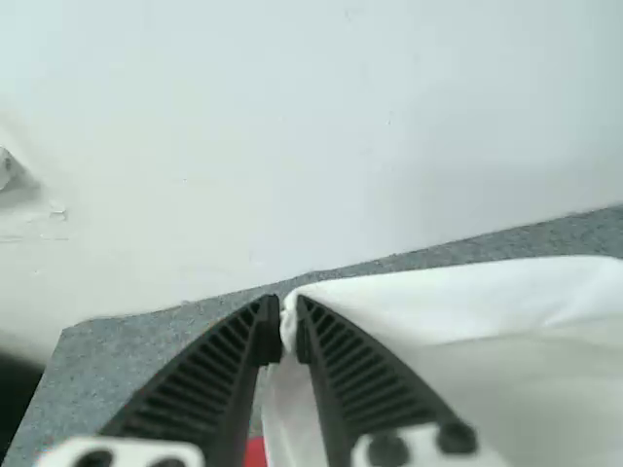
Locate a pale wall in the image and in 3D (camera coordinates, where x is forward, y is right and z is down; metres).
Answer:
(292, 117), at (0.428, -0.017, -0.115)

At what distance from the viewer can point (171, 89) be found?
40.6 cm

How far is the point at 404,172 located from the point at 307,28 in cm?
18.2

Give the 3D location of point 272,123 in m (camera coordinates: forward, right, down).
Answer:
(0.432, -0.037, -0.110)

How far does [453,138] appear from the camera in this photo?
1.482 feet

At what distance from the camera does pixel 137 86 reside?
1.322 ft

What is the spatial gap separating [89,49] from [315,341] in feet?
1.244

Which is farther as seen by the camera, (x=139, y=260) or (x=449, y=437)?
(x=139, y=260)

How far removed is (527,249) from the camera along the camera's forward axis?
1.665 ft

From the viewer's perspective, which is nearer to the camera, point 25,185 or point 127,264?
point 25,185

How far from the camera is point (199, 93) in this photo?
0.410m

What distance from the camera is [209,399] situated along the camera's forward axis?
0.298ft

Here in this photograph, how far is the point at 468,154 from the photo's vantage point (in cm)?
46.5

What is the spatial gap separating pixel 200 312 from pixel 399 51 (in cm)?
39.9

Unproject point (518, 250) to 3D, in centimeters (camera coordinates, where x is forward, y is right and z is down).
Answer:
(51.0, 24.1, 1.8)

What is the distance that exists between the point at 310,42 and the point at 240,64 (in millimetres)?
64

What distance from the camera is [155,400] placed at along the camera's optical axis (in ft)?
0.287

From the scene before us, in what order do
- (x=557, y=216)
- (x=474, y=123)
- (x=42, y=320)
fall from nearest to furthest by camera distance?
(x=474, y=123) → (x=557, y=216) → (x=42, y=320)
